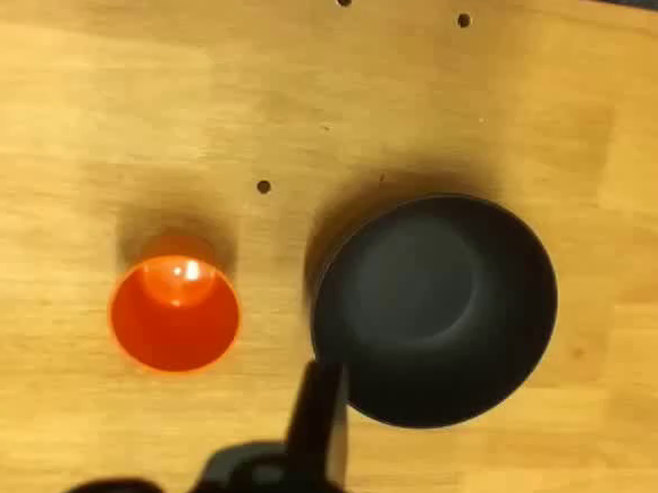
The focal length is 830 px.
Looking at this photo, what's the depth of the bowl @ (445, 311)? Roughly is fine.
=> The distance from the camera to the bowl @ (445, 311) is 24 in.
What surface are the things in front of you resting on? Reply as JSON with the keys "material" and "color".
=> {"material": "wood", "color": "light yellowish brown"}
How far is the cup @ (174, 329) from me, looking through this camera? Roughly is fine.
=> In this image, the depth of the cup @ (174, 329) is roughly 23 in.
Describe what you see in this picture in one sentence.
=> Seen from above, an empty orange cup sits to the left of an empty black bowl, with part of a dark gripper blurred at the bottom edge.
From the camera, how far is the spot at (119, 235)? Roughly is fine.
=> The depth at the spot at (119, 235) is 22 in.
I want to know how far the spot at (57, 73) is from the camera. Roughly is fine.
=> The depth at the spot at (57, 73) is 21 in.
